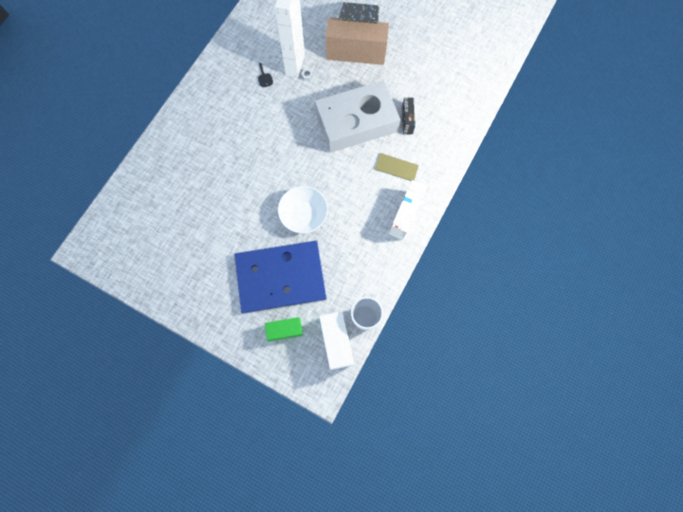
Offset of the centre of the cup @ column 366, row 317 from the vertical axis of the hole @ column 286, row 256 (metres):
0.171
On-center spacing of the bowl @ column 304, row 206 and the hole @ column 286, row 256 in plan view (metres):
0.087
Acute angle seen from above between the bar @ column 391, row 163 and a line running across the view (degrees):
19
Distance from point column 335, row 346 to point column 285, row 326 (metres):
0.091
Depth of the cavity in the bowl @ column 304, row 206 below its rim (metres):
0.022
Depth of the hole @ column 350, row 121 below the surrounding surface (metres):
0.006
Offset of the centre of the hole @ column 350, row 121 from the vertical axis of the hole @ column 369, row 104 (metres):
0.049
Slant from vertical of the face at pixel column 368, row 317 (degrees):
90
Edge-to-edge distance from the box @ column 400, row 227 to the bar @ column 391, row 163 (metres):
0.020
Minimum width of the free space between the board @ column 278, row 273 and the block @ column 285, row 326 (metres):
0.025
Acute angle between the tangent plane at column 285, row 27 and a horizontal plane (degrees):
90
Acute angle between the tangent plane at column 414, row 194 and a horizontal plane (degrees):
0
